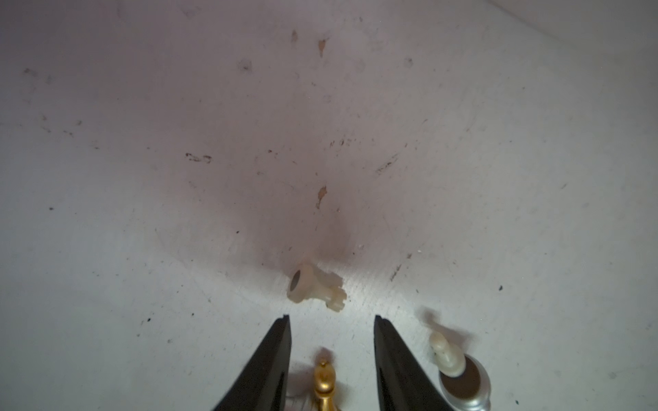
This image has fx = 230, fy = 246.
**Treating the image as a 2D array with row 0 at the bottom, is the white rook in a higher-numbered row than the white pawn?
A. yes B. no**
A. yes

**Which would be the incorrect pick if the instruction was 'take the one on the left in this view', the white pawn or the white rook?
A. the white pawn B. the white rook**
A. the white pawn

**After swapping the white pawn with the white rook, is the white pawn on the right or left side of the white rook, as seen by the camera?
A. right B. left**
B. left

